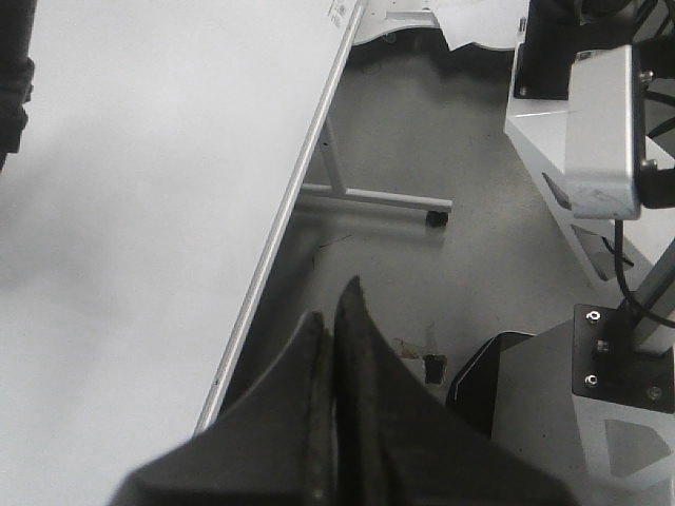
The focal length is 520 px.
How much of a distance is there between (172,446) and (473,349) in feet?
2.944

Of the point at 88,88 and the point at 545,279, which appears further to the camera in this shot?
the point at 545,279

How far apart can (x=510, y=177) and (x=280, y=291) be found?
2.389 feet

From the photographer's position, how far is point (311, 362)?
3.82 inches

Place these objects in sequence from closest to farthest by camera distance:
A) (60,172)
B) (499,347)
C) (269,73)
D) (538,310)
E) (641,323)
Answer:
(641,323), (60,172), (269,73), (499,347), (538,310)

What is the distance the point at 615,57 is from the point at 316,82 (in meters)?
0.458

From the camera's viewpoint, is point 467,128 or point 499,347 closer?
point 499,347

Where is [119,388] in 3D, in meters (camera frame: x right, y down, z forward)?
(-0.184, 0.134, 0.439)

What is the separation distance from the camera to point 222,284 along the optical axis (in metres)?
0.522

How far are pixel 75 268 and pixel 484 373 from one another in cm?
81.0

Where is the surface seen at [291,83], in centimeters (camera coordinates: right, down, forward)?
(-5.6, -17.5, 62.3)

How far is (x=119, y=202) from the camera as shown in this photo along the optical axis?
17.95 inches

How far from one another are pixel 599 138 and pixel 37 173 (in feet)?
1.310

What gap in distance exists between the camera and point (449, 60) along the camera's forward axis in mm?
1780

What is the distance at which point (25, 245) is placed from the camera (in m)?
0.402

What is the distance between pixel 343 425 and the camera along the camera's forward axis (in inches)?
3.98

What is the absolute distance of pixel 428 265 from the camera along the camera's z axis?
137.1 cm

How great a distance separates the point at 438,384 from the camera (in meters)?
1.157

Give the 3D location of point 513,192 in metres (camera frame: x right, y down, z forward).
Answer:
(0.490, -0.105, 1.454)

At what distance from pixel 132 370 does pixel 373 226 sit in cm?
105.9

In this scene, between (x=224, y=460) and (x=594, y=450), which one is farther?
(x=594, y=450)

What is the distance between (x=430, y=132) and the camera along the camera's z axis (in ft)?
5.318

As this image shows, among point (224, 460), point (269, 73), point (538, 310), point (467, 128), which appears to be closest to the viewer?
point (224, 460)
